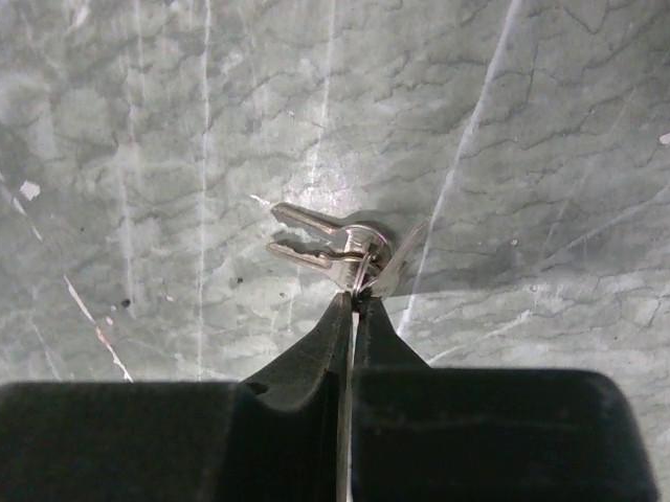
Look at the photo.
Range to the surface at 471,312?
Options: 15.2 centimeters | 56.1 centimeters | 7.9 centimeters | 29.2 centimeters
15.2 centimeters
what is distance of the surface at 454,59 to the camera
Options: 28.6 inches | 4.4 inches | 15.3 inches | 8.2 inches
4.4 inches
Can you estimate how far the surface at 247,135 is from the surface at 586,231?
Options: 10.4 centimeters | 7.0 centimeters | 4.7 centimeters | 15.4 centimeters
10.4 centimeters
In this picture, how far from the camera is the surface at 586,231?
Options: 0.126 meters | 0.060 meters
0.126 meters
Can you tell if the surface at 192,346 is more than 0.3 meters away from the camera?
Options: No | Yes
No
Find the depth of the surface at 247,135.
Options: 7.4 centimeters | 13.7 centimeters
13.7 centimeters
